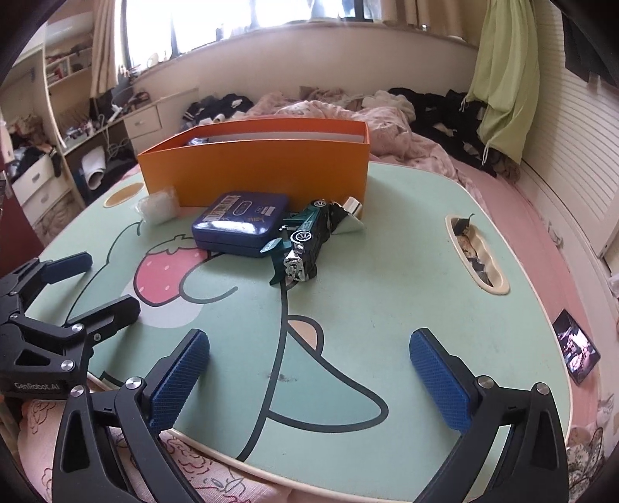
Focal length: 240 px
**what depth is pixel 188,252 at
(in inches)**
7.0

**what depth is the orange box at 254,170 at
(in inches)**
7.7

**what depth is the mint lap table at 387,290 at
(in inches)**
5.9

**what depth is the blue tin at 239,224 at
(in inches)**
6.6

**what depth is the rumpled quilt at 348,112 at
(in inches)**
24.7

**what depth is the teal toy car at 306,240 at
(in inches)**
5.6

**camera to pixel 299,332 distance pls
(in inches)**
5.0

